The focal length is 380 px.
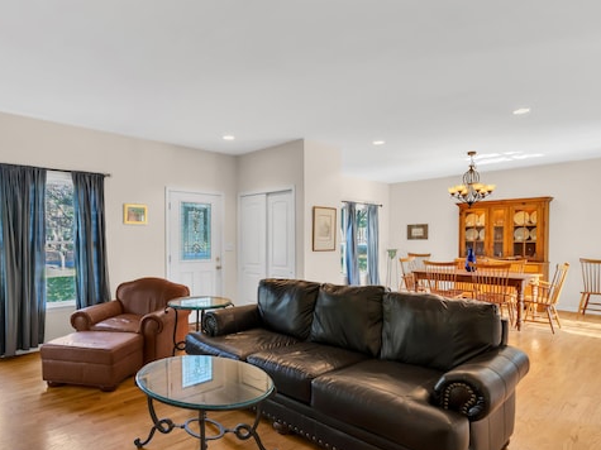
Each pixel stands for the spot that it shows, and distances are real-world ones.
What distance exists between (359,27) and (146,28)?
1.33 metres

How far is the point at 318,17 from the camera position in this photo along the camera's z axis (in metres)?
2.28

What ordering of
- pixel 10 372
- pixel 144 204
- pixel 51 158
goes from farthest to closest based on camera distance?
pixel 144 204 → pixel 51 158 → pixel 10 372

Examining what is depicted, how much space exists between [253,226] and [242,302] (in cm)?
122

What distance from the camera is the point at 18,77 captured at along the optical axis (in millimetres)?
2941

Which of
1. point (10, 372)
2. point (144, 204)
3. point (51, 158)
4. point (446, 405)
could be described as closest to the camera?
point (446, 405)

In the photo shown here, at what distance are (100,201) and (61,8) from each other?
2808mm

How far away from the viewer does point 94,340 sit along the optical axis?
3269 mm

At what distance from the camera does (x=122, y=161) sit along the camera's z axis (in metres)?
4.75

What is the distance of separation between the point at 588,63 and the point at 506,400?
97.0 inches

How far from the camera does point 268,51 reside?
268cm

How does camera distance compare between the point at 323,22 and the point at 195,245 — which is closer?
the point at 323,22

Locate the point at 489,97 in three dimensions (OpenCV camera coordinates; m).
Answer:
(1.71, -1.17, 3.71)

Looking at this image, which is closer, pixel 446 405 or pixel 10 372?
pixel 446 405

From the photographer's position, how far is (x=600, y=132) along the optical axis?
497 centimetres

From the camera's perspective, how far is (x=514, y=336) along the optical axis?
5275mm

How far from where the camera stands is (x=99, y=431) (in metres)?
2.49

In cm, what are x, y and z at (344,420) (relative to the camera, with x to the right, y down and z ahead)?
(24, 111, 219)

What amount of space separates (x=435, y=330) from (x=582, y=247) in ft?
18.7

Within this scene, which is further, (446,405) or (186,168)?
(186,168)

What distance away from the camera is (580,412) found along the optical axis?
310cm

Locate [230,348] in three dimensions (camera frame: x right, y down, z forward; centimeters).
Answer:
(-55, 97, 295)

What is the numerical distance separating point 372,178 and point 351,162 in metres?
1.97
